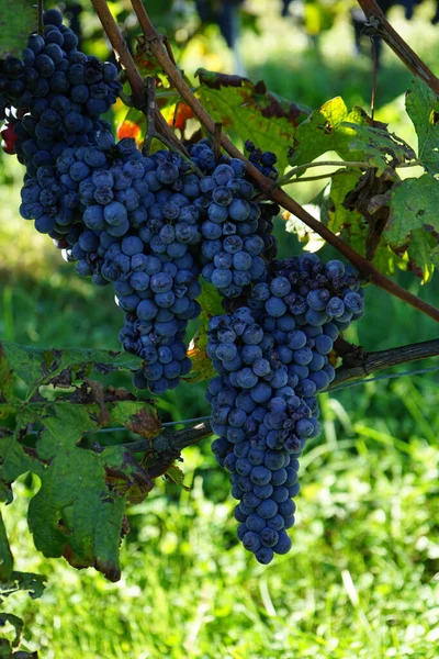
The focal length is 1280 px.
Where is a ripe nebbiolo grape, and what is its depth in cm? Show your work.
Pixel: (274, 389)
Edge pixels: (244, 545), (305, 255)
Size in pixels = sqrt((305 - 244)^2 + (545 - 255)^2) = 296 px
True size ≈ 18.0 cm
Distance = focal length * true size / size in pixels = 1280 * 18.0 / 296 = 77.8 cm
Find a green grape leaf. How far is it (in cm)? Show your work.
Pixel: (346, 137)
Edge pixels: (296, 131), (412, 151)
Size in pixels = sqrt((412 - 296)^2 + (151 - 131)^2) = 118 px
True size ≈ 7.5 cm
Distance = focal length * true size / size in pixels = 1280 * 7.5 / 118 = 81.4 cm
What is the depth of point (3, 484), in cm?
74.4
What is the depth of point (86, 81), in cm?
79.2
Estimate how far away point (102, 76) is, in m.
0.790
